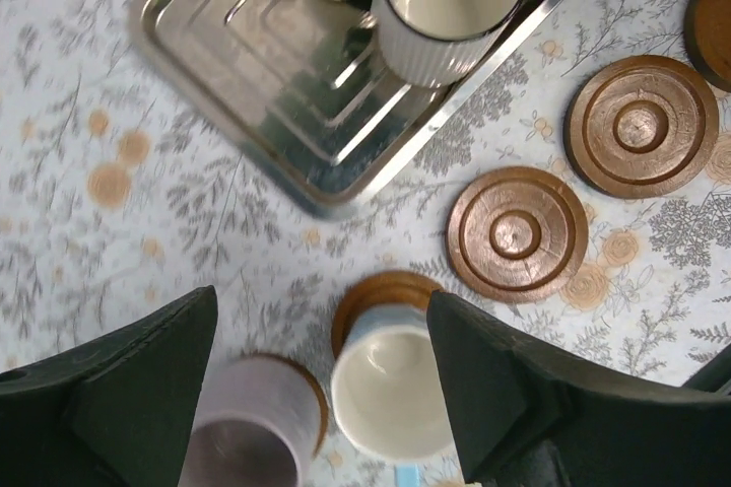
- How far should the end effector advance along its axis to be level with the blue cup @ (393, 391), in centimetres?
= 1.9
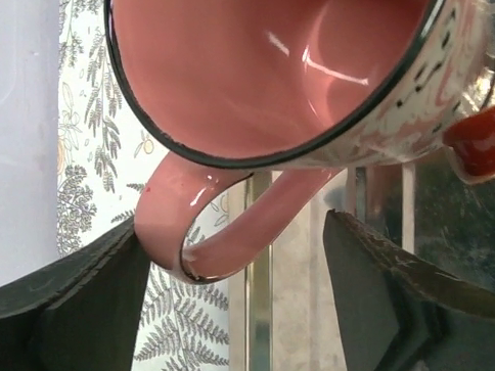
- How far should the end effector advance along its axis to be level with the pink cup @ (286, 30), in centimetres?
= 6.9
